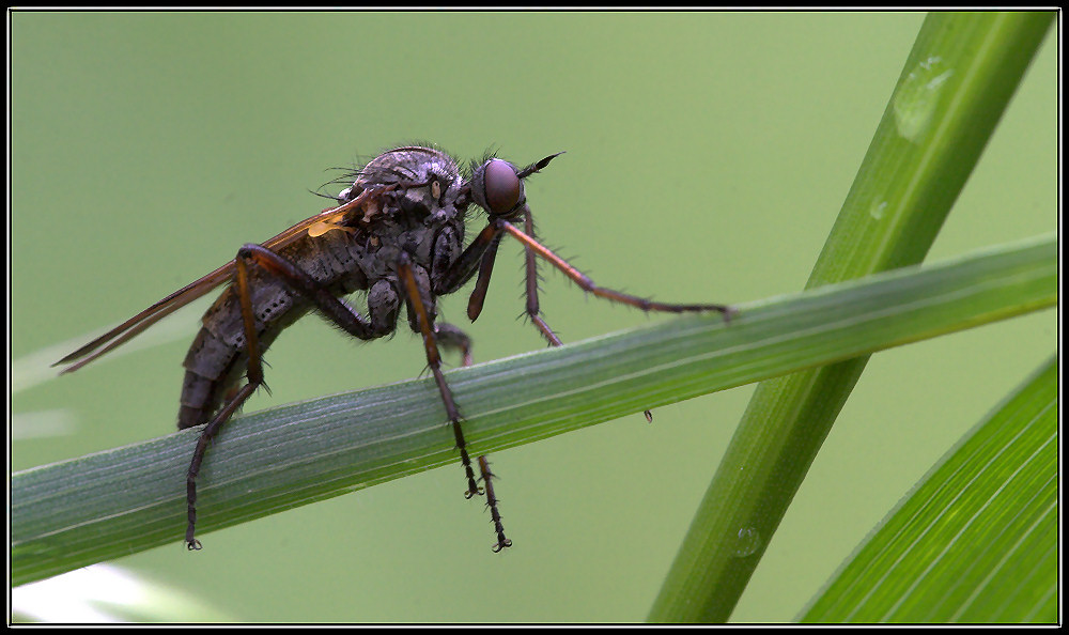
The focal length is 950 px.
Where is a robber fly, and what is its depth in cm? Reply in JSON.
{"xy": [377, 263], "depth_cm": 2.5}
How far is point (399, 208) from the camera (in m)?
0.025
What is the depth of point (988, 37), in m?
0.014
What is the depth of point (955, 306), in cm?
1.3
